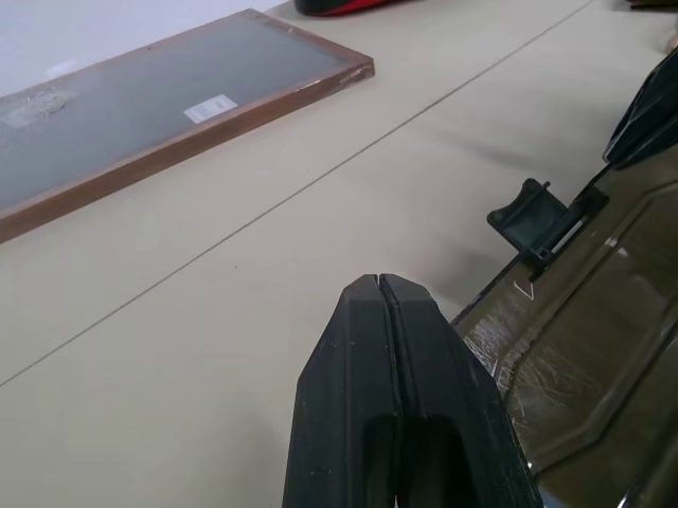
Question: Compute the depth of the spot at pixel 219,92 in camera coordinates. Measure in millimetres. A rough figure will do.
Answer: It's about 389 mm away.

Question: Which of these is closer to the viewer: the spot at pixel 63,347 or the spot at pixel 469,114?
Answer: The spot at pixel 63,347, I think.

Question: Seen from the camera, which is farther off, the spot at pixel 275,209 or the spot at pixel 265,314?
Answer: The spot at pixel 275,209 is the farther one.

Question: Kindly provide the distance between the spot at pixel 219,92 and the spot at pixel 275,209. Measure in millimetres. A rough figure will do.
Answer: ~185 mm

Question: For this image, determine the depth of the spot at pixel 537,223. Measure in millimetres. A rough figure will do.
Answer: Close to 162 mm.

Question: How far does the spot at pixel 101,180 lie from the point of view of this shot, in millimetres? A rough figure will do.
Answer: Close to 313 mm.

Question: Find the distance between the spot at pixel 469,114 and the spot at pixel 265,314. Measure in millimetres. A rough figure will do.
Answer: approx 215 mm

